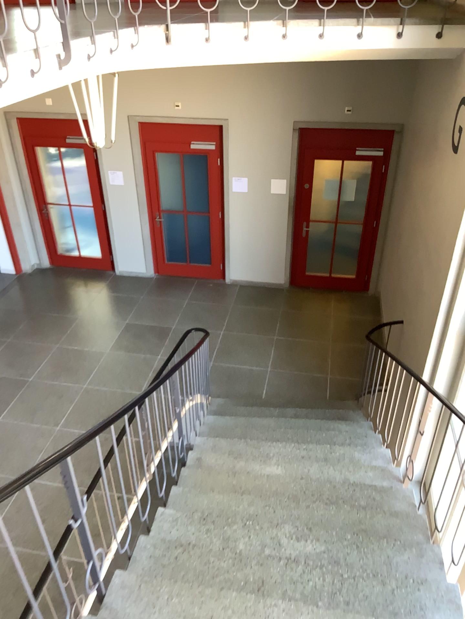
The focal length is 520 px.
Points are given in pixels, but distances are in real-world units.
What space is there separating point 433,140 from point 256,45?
1.87m

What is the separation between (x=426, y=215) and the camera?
4.72 metres

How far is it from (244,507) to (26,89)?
268 cm

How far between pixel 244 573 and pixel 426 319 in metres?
2.67

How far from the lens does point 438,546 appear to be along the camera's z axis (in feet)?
9.37

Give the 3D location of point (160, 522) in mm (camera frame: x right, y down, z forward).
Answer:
(-420, 1288, 3027)

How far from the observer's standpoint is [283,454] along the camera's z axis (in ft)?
13.5

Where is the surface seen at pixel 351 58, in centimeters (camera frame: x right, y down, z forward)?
(93, -190, 400)

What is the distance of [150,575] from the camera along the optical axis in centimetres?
246

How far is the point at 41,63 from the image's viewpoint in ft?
8.67

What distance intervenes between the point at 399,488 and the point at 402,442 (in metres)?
0.50

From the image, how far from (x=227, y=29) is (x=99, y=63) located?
111 centimetres

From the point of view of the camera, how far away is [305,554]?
273cm

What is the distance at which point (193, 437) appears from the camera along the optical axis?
13.8 ft

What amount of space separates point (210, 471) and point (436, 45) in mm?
3602

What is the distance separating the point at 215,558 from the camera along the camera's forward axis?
8.65 ft

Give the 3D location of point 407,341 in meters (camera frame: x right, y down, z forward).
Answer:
(1.65, 0.36, 4.86)

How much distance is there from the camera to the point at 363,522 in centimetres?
310
